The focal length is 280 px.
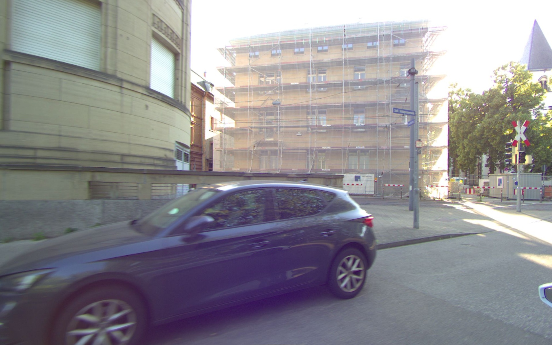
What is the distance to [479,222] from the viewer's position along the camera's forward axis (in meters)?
10.2

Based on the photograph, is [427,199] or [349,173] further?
[349,173]

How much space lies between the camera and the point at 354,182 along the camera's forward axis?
25455 mm

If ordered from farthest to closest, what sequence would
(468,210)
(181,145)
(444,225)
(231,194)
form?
(468,210) > (181,145) > (444,225) > (231,194)

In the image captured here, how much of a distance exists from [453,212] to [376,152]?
48.6ft

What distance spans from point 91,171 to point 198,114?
105 ft

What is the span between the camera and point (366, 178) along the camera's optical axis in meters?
25.3

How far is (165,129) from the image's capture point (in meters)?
9.25

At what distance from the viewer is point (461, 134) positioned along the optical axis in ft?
147

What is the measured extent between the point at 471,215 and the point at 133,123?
44.5 feet

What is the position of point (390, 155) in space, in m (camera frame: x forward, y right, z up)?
(26.89, 10.68, 1.76)

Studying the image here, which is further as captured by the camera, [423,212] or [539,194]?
[539,194]

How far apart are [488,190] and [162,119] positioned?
30406 mm

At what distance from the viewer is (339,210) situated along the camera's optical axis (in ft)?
12.0

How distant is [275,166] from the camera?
27596 mm

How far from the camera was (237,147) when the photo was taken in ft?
93.6

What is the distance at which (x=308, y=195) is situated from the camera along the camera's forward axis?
3741mm

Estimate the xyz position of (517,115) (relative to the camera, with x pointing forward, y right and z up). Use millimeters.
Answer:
(32832, 27715, 6598)

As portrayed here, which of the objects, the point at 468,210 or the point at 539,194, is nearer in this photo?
the point at 468,210

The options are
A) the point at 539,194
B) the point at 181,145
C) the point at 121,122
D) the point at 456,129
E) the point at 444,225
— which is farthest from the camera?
the point at 456,129

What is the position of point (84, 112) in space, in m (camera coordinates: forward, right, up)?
(7.02, -4.80, 1.49)

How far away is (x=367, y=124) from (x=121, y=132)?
73.9 feet

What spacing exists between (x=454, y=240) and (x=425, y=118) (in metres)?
20.5
